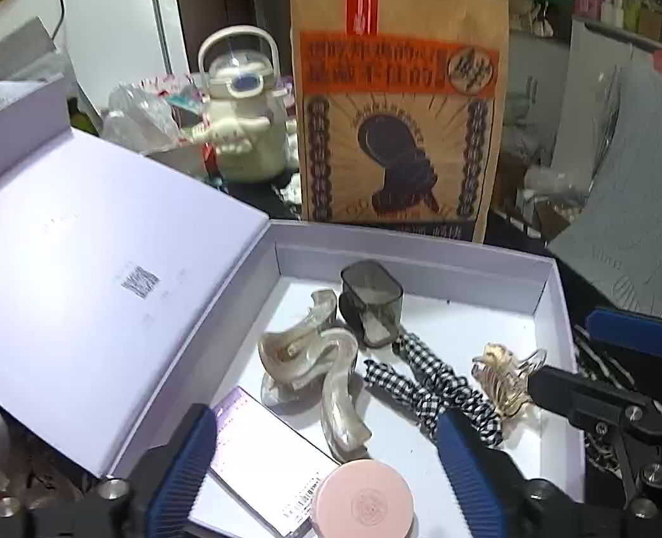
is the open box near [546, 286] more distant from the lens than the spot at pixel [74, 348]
Yes
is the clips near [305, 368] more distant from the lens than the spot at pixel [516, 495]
Yes
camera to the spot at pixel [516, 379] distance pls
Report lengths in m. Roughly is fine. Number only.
0.21
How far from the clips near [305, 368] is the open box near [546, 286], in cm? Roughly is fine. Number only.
18
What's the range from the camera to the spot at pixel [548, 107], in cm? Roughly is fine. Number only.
174
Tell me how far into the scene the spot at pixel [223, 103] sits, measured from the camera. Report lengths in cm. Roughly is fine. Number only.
41
